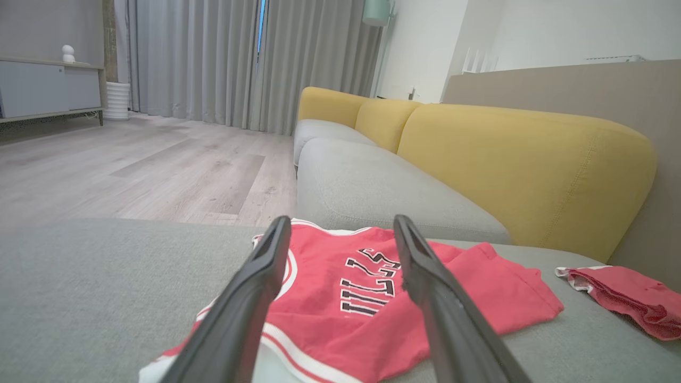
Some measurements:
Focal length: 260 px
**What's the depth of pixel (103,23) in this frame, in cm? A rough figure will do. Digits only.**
220

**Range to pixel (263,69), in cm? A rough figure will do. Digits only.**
317

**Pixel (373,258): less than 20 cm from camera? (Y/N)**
N.

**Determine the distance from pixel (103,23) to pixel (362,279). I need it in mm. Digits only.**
3359

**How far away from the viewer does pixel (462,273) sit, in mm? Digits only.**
331

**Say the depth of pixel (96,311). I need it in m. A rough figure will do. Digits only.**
0.21

